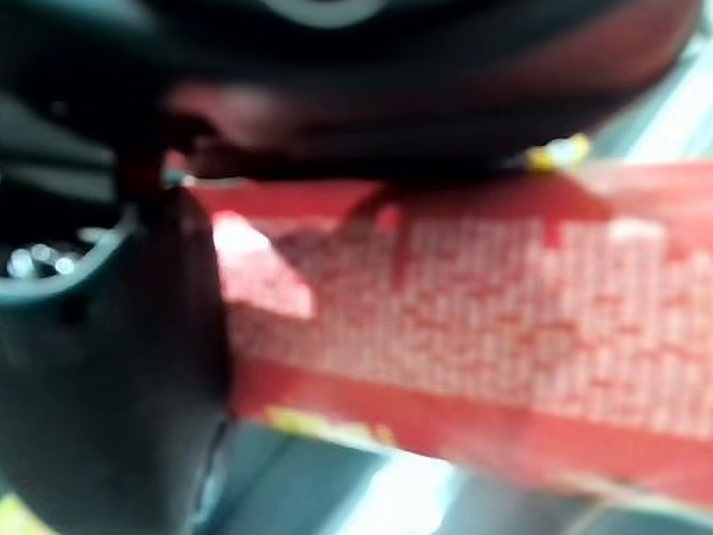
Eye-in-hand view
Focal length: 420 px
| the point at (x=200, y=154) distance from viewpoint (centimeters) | 6.7 |
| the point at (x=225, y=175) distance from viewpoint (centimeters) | 7.8 |
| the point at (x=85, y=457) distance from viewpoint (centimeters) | 6.9 |
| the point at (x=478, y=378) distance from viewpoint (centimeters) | 7.2 |
